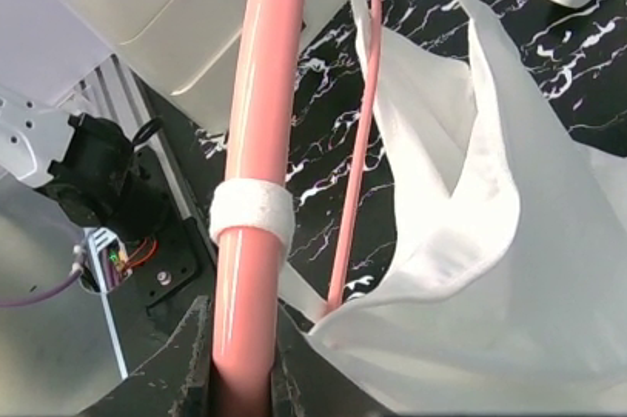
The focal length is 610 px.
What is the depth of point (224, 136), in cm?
65.3
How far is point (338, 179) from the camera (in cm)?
54.9
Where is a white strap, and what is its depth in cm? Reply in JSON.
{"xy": [253, 210], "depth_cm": 9.9}
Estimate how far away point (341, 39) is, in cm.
62.4
